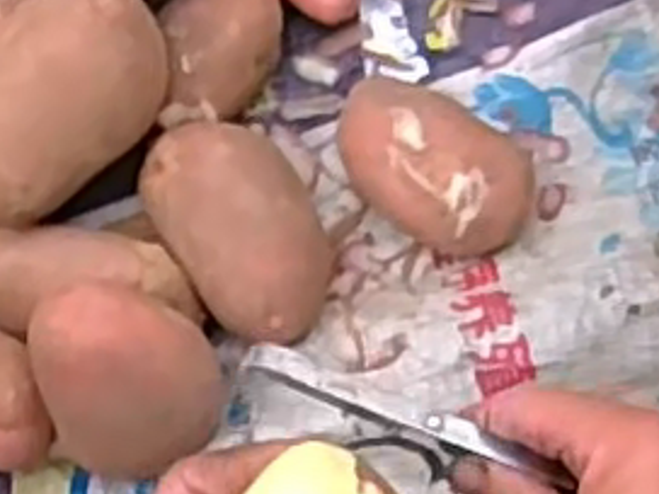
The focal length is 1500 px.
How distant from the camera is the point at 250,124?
2.660 ft

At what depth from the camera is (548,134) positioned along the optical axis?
2.631 ft

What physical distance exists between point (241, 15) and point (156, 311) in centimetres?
16.5

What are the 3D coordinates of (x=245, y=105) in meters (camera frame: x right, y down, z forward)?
(-0.044, -0.075, 0.792)

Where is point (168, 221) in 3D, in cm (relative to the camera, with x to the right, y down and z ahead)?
(-8.1, -1.3, 75.6)

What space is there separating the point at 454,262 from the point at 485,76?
0.102 m

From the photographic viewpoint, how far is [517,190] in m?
0.777

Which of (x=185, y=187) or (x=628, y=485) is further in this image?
(x=185, y=187)

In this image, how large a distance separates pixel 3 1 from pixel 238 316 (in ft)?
0.642

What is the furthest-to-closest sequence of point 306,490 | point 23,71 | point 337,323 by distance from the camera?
point 337,323, point 23,71, point 306,490

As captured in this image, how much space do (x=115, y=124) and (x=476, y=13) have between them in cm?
21.1

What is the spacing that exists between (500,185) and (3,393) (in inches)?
10.70

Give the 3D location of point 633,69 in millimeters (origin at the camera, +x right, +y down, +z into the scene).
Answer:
(162, -95, 801)

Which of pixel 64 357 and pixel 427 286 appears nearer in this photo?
pixel 64 357

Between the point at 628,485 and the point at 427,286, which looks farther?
the point at 427,286

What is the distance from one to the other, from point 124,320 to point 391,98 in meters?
0.183

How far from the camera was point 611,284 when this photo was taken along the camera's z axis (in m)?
0.748

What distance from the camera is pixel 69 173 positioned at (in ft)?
2.354

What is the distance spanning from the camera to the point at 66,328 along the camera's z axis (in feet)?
2.292

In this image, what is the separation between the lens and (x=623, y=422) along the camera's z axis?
1.446 feet

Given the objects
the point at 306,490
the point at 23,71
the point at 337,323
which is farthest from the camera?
the point at 337,323

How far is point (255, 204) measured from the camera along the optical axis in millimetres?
738

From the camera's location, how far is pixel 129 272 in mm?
739
